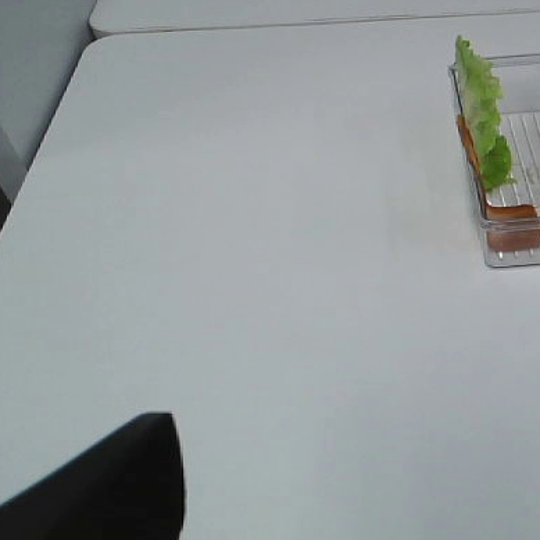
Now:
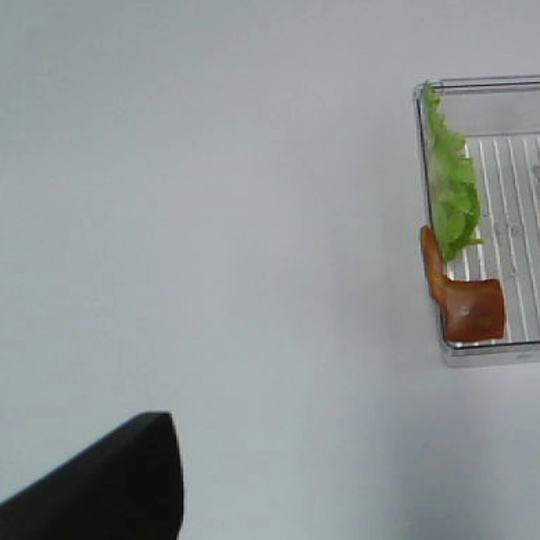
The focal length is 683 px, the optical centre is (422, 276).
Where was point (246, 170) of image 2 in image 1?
[310, 141]
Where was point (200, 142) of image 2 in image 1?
[272, 125]
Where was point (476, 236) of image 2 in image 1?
[510, 176]
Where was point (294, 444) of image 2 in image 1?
[351, 327]
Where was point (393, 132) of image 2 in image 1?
[434, 113]
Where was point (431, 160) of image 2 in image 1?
[465, 97]
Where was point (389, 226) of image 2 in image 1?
[432, 174]
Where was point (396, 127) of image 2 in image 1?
[436, 109]
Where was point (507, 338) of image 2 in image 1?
out of view
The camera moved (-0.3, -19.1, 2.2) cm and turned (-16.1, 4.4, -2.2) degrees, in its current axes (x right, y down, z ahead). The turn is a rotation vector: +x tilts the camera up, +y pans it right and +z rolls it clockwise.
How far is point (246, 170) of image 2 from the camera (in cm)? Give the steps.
In image 1: (310, 141)
Lens distortion: small
Corrected for the turn = (310, 141) rotated by (16.1, -4.4, 2.2) degrees = (250, -87)
Shift in y = -87 - 170 = -257 px
Pixels from centre = -87 - 276 = -363 px
Depth = (focal length * move down - pixels from centre * move ahead) / shift = (683 * (-19.1) - (-363) * 2.2) / (-257) = (-13045.3 - (-798.6)) / (-257) = -12246.7 / (-257) = 47.7 cm
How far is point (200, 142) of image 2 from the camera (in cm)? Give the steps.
In image 1: (272, 125)
Lens distortion: small
Corrected for the turn = (272, 125) rotated by (16.1, -4.4, 2.2) degrees = (206, -110)
Shift in y = -110 - 142 = -252 px
Pixels from centre = -110 - 276 = -386 px
Depth = (focal length * move down - pixels from centre * move ahead) / shift = (683 * (-19.1) - (-386) * 2.2) / (-252) = (-13045.3 - (-849.2)) / (-252) = -12196.1 / (-252) = 48.4 cm
